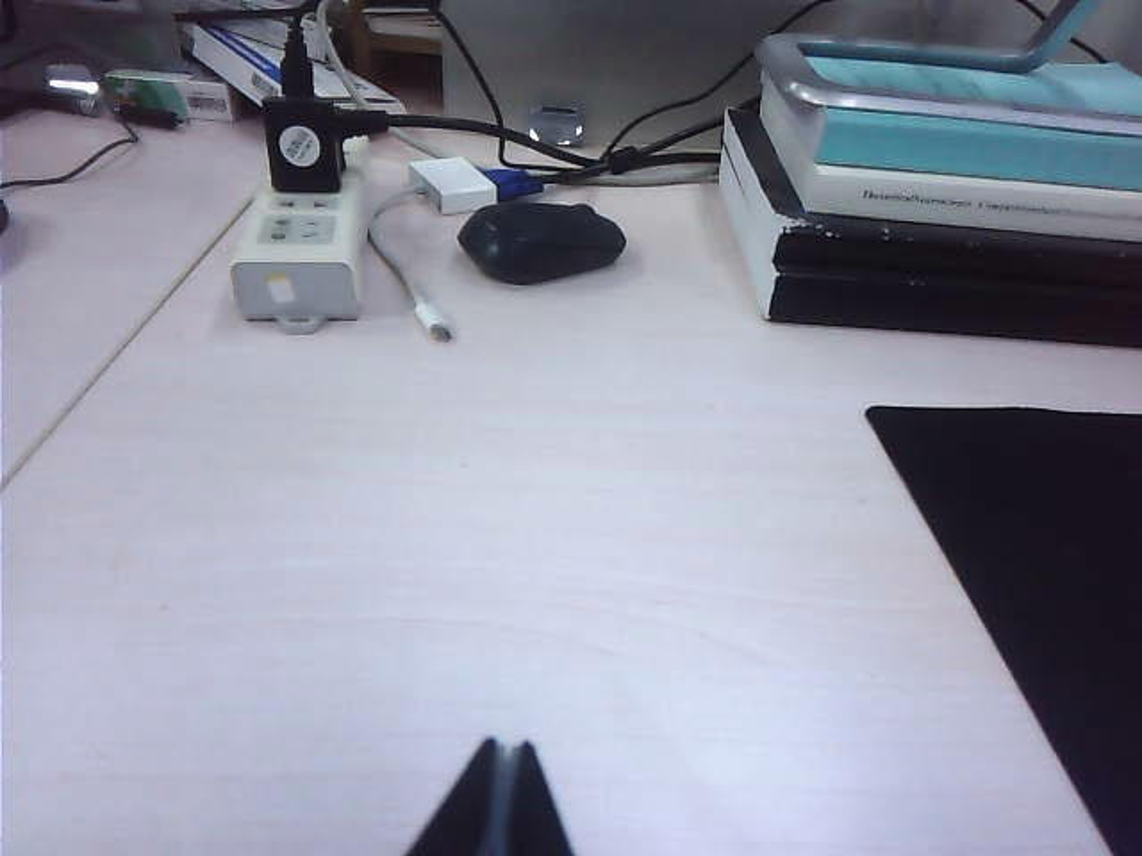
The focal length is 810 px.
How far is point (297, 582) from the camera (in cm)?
26.9
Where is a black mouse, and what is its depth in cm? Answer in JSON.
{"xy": [539, 241], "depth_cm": 44.0}
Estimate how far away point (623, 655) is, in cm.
25.5
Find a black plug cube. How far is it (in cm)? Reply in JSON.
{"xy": [306, 150], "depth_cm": 42.8}
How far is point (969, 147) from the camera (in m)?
0.43
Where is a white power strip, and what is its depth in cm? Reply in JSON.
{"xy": [300, 250], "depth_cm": 38.4}
